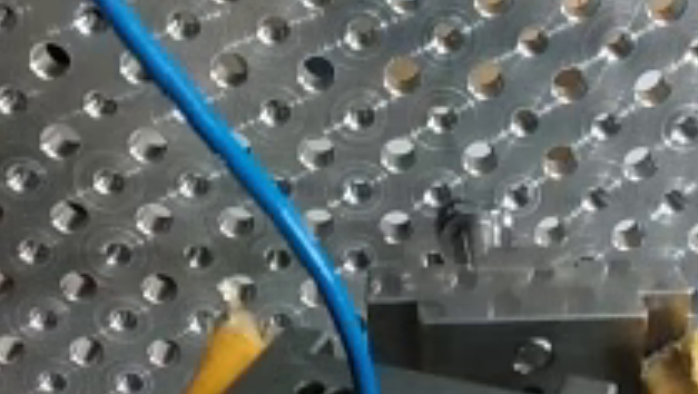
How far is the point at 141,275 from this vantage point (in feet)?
0.876

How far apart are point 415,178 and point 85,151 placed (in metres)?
0.080

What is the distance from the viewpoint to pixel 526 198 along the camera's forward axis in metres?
0.253

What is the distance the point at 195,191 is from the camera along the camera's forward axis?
10.12 inches

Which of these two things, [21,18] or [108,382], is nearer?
[21,18]

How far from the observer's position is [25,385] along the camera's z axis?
0.934 feet

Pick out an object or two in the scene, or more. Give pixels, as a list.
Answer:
- blue cable (158,71)

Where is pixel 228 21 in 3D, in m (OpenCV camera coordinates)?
(-0.027, -0.040, 0.235)

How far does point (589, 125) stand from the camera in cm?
24.2

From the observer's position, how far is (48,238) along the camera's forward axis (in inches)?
10.37

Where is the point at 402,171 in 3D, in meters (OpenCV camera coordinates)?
(0.013, -0.006, 0.250)

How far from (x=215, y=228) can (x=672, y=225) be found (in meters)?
0.117

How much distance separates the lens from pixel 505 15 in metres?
0.231

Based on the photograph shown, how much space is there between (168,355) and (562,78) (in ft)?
0.428

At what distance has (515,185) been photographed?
0.251m

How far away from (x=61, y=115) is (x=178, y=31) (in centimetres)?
3.5

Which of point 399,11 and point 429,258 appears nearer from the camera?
point 399,11

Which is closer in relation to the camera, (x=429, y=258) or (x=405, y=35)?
(x=405, y=35)
